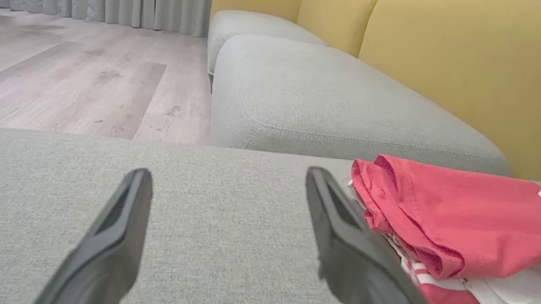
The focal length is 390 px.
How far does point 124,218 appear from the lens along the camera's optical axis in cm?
8.0

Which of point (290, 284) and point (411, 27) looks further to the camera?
point (411, 27)

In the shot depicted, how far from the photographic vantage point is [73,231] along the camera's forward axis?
26.0cm

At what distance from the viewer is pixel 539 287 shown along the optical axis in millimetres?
273

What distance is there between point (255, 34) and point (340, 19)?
52.8 cm

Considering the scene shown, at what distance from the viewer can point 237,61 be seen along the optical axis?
114.1 centimetres

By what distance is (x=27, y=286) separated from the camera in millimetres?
212

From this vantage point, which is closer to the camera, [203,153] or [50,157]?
[50,157]

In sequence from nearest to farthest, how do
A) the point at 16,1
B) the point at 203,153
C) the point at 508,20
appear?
the point at 203,153 → the point at 508,20 → the point at 16,1

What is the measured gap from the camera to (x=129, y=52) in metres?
2.414

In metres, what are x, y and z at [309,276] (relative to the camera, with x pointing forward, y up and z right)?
(0.268, -0.085, 0.026)

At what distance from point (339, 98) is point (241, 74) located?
28.5 cm

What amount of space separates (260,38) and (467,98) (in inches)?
30.10

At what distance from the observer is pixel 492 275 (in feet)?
0.830

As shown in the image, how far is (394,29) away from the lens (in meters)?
1.431

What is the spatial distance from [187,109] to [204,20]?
2140mm

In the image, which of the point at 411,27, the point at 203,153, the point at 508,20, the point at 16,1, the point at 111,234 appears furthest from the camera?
the point at 16,1

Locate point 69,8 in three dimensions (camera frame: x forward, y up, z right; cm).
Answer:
(327.3, 129.6, -180.5)

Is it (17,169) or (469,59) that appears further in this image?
(469,59)

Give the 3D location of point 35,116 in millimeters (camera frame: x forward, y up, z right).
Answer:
(1283, 125, -833)

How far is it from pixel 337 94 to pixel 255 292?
64.8cm

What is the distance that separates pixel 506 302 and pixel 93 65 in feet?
7.088

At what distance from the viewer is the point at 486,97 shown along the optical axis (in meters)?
0.943
